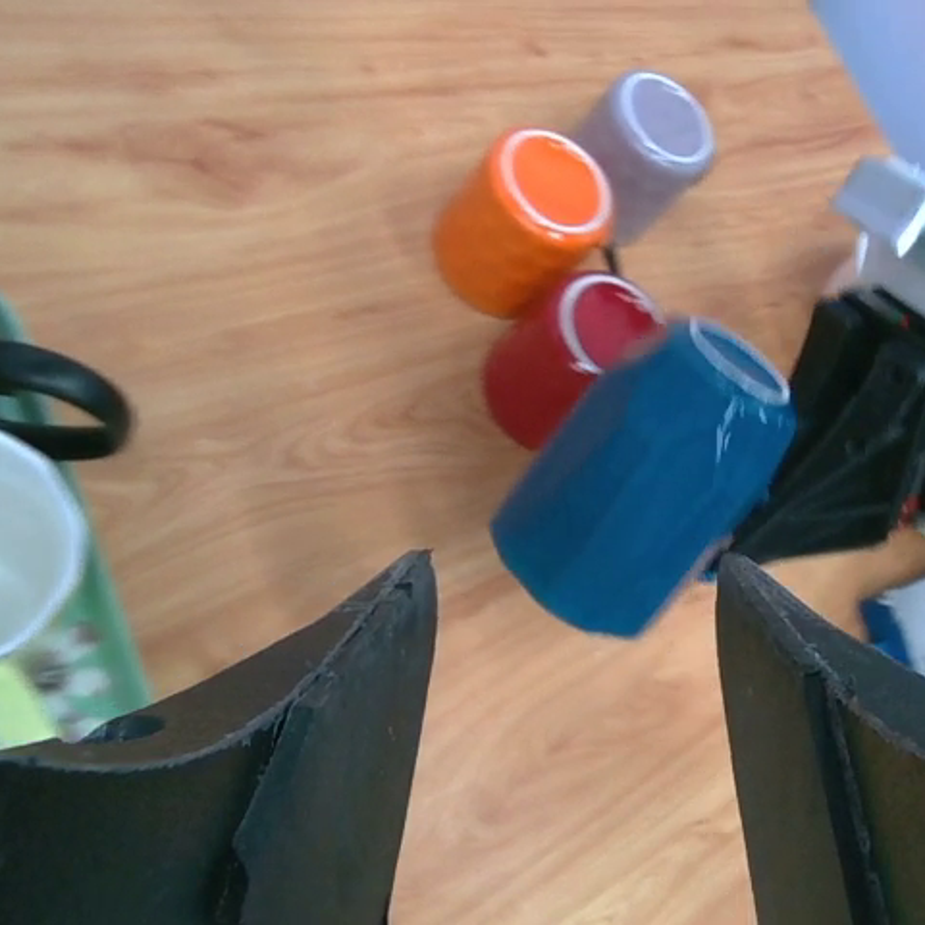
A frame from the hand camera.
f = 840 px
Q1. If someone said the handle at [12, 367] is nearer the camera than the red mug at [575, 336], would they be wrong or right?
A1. right

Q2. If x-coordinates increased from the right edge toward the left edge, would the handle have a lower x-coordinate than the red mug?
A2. no

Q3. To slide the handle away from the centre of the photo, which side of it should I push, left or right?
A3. right

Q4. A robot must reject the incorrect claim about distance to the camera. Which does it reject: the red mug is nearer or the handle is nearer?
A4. the red mug is nearer

